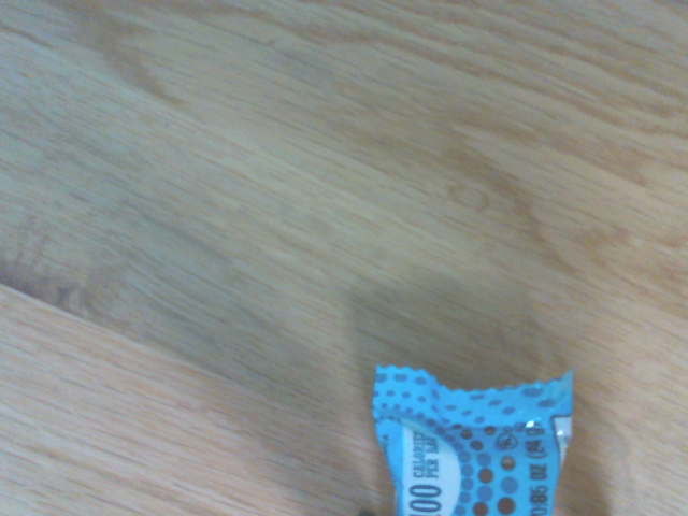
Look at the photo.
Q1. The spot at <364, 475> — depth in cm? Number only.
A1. 14.1

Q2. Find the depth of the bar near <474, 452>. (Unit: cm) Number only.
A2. 12.6

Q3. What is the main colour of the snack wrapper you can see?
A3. Bright blue

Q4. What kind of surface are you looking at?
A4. It is a light brown surface with a visible wood grain.

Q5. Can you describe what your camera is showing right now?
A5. A wrapped snack bar with a dotted pattern and printed text lies on a wood-grain surface, partly cut off by the bottom edge of the view.

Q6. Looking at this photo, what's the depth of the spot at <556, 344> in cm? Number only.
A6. 14.0

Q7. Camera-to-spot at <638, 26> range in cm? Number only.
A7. 13.8

